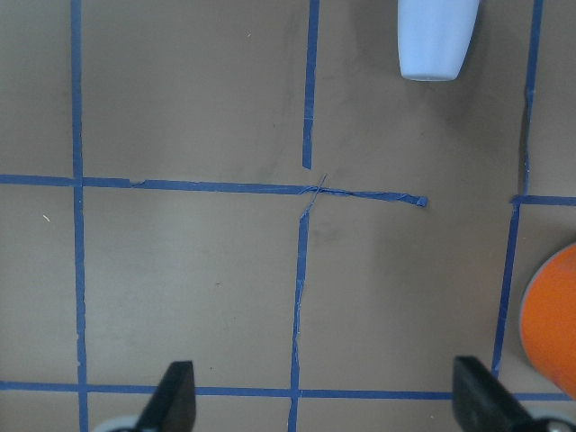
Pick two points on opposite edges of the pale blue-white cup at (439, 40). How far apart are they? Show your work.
Physical span ≈ 6.5 cm
Edges: (398, 40), (470, 40)
Apparent span = 470 − 398 = 72 px
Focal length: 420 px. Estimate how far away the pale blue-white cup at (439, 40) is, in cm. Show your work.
Depth = focal length × physical span / apparent span = 420 × 6.5 / 72 = 37.9 cm
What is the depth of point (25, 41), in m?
0.426
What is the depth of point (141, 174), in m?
0.448
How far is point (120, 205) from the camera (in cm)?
45.1
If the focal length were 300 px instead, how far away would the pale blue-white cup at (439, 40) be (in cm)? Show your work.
Depth = focal length × physical span / apparent span = 300 × 6.5 / 72 = 27.1 cm
